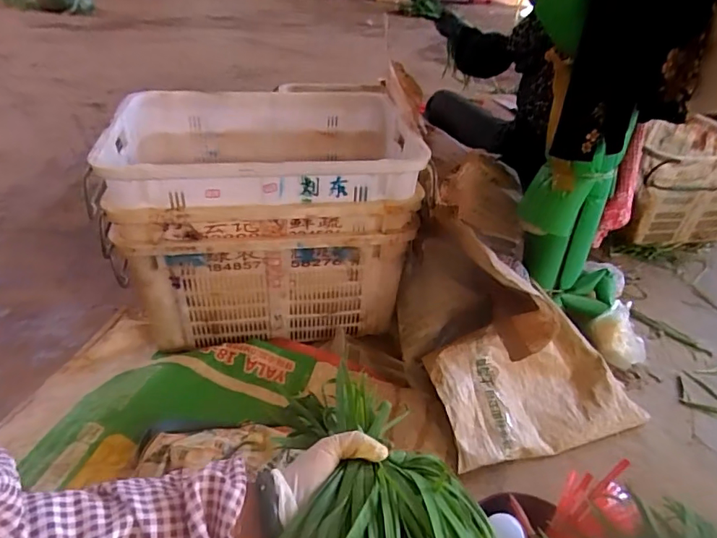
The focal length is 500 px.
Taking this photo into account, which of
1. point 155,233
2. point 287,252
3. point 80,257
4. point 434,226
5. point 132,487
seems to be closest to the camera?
point 132,487

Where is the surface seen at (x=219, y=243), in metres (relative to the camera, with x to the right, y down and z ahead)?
(-0.295, -0.054, 1.065)

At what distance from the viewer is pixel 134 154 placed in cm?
119.4

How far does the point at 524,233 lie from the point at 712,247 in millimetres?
1166

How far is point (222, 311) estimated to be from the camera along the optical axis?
1.19 m

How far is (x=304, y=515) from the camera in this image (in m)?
0.39

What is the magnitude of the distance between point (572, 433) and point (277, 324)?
72.8 cm

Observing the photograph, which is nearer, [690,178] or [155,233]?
[155,233]

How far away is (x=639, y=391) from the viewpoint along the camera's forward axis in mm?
1277

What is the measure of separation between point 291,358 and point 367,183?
1.534ft

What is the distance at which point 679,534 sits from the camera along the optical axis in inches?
24.20

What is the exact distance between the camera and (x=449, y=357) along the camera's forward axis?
1.13 metres

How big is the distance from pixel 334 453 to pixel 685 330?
1.44 m

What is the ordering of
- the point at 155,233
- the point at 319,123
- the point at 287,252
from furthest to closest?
1. the point at 319,123
2. the point at 287,252
3. the point at 155,233

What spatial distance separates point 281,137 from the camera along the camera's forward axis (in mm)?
1383

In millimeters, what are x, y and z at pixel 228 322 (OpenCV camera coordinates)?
(-316, 129, 1217)

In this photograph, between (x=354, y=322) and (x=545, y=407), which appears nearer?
(x=545, y=407)

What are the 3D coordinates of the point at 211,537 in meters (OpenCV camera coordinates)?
(-0.105, 0.193, 0.360)

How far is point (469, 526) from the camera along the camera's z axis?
15.86 inches

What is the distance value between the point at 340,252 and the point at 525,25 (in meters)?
0.96

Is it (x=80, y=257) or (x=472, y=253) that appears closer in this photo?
(x=472, y=253)

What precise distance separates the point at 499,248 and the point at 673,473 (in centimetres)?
63.0

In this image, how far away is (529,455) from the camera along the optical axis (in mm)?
1070
